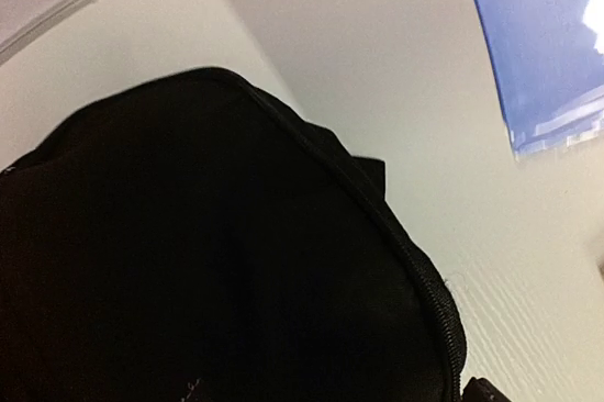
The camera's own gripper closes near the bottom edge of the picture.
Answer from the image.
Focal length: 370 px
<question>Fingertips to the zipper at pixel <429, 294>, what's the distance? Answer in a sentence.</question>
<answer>Measured from the fingertips, the zipper at pixel <429, 294> is 0.062m away.</answer>
